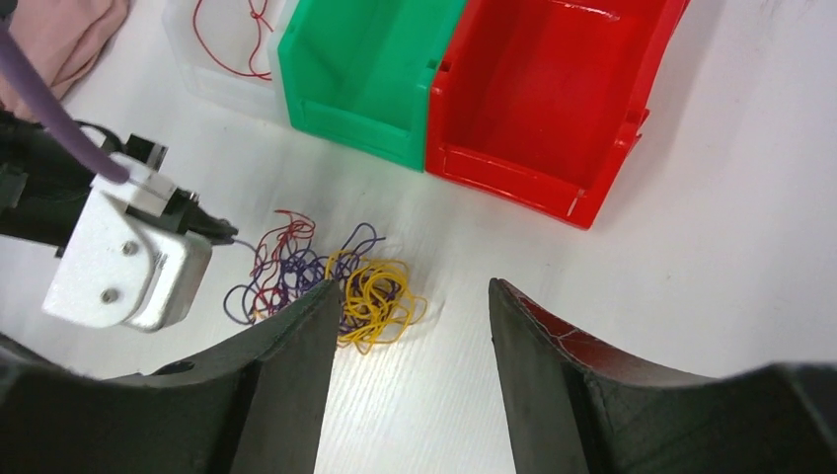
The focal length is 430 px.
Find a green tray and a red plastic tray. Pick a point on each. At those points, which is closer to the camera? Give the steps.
Green tray: pixel (361, 46), depth ~ 36.5 cm
Red plastic tray: pixel (550, 64), depth ~ 32.8 cm
Comparison: 32.8 < 36.5
Answer: red plastic tray
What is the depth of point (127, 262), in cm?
16.7
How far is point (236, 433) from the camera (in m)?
0.065
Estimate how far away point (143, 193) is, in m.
0.159
